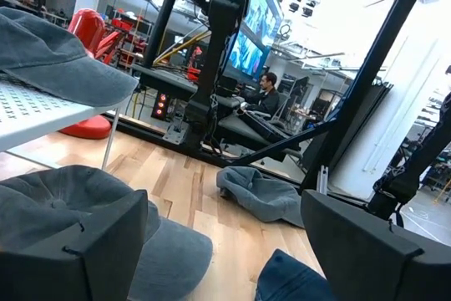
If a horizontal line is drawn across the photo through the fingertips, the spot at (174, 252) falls below it.
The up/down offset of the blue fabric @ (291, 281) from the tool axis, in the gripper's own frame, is 0.196 m down.
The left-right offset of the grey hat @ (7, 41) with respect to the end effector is 0.216 m left.
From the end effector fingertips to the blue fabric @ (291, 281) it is 0.265 m.
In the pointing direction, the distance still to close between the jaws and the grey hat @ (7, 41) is 0.208 m.
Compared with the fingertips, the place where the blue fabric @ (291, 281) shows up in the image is lower.
